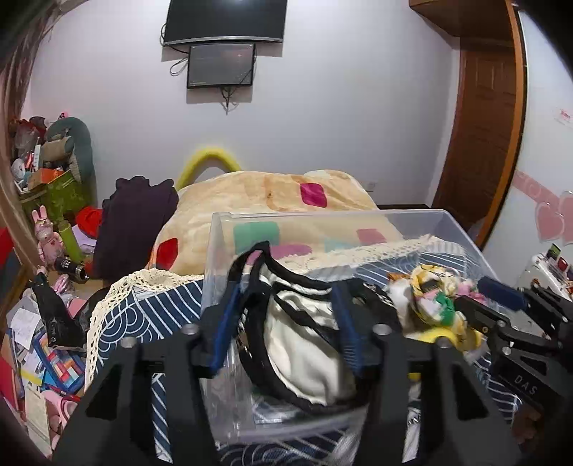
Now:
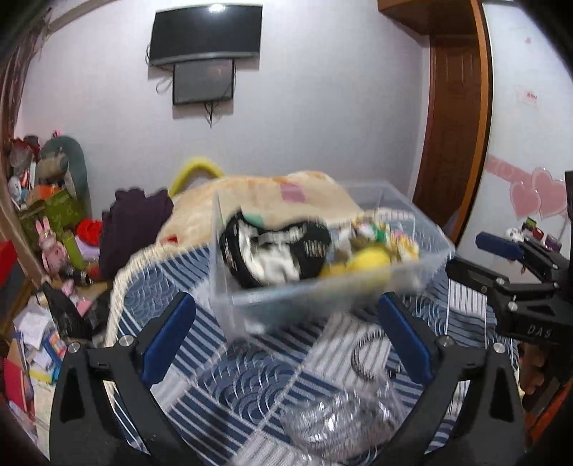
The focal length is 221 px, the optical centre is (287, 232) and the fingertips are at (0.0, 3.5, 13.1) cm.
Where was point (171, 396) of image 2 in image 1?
out of view
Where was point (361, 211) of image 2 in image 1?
[399, 237]
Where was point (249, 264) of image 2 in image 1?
[270, 347]
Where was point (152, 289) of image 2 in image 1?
[132, 338]
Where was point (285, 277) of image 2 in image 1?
[327, 390]
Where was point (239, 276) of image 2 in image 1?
[254, 369]
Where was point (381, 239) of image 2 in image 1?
[450, 318]
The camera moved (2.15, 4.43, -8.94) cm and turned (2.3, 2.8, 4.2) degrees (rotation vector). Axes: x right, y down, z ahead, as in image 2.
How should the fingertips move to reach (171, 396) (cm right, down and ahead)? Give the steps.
Same point in image 1: out of view, so can't triangulate
Estimated depth: about 13.8 cm
Right of the camera: about -10.6 cm
Down from the camera: about 14.9 cm
From the fingertips = (right, down, depth) - fingertips = (-10.6, 14.9, 13.8) - (0.0, 3.5, 13.1) = (-10.6, 11.4, 0.7) cm
Between the fingers? no
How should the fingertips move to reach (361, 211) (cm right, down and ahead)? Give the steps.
Same point in image 1: (399, 237)
Lens distortion: too large to triangulate
Estimated depth: about 34.3 cm
Right of the camera: about 12.0 cm
Down from the camera: about -3.4 cm
From the fingertips = (right, down, depth) - fingertips = (12.0, -3.4, 34.3) - (0.0, 3.5, 13.1) = (12.0, -6.9, 21.2) cm
Between the fingers? no
